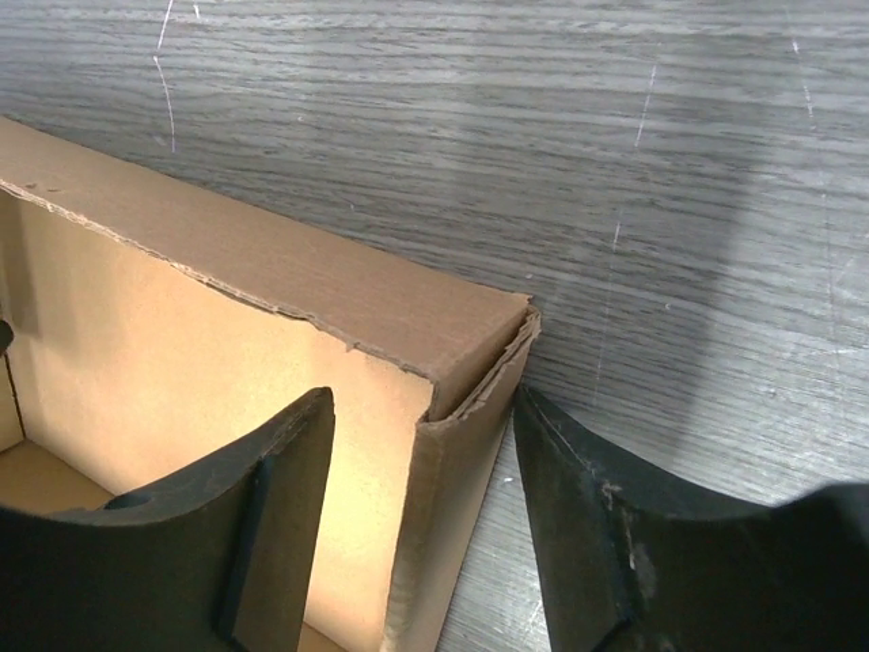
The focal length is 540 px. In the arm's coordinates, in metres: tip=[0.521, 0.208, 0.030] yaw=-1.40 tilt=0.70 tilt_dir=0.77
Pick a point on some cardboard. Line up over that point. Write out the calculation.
Cardboard: pixel (173, 309)
Where the gripper would land: (433, 384)
Gap right in the picture ≈ -0.112 m
Gap up in the picture ≈ 0.010 m
Picture right, in the arm's axes = (cos(yaw), sin(yaw)) = (cos(-1.40), sin(-1.40)) = (0.170, -0.985)
Picture up, in the arm's axes = (-sin(yaw), cos(yaw)) = (0.985, 0.170)
Move = gap right × picture right + gap up × picture up = -0.112 × (0.170, -0.985) + 0.010 × (0.985, 0.170) = (-0.009, 0.112) m
New position = tip + move = (0.521, 0.208) + (-0.009, 0.112) = (0.512, 0.320) m
Length of the move = √((-0.009)² + 0.112²) = 0.112 m
Lined up before the move (within 0.02 m)? 0.112 ≥ 0.02, so no
